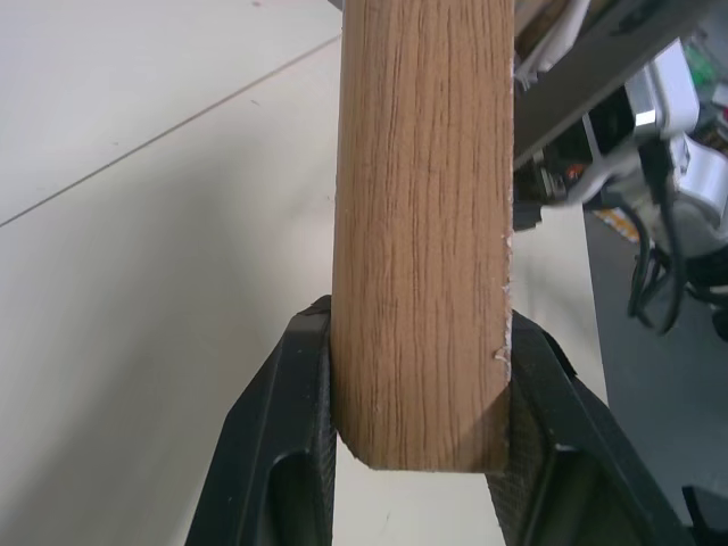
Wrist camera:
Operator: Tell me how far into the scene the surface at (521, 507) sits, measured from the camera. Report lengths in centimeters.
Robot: 6.5
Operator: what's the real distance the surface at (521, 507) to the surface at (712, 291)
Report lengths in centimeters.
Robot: 38.0
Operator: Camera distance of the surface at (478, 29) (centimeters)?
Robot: 7.8
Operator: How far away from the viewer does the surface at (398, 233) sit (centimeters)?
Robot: 7.5
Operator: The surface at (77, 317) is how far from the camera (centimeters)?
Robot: 18.3
